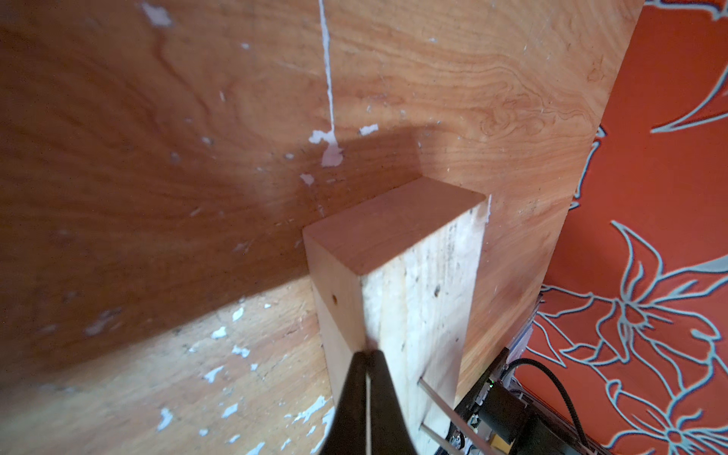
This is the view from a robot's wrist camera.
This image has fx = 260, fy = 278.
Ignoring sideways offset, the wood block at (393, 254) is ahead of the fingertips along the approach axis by 9 millimeters.
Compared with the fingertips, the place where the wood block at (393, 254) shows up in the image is higher.
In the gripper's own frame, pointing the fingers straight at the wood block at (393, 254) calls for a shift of 8 millimeters to the right and 40 millimeters up.
